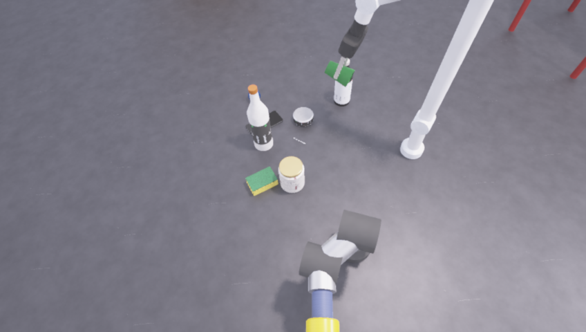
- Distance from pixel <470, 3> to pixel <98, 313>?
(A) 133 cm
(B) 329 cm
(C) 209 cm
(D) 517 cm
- (A)
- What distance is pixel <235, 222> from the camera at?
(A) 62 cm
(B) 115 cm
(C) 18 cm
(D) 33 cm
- (B)
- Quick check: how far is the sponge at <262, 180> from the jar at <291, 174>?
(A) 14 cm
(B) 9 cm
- (A)
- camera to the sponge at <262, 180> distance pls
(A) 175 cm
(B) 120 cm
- (B)
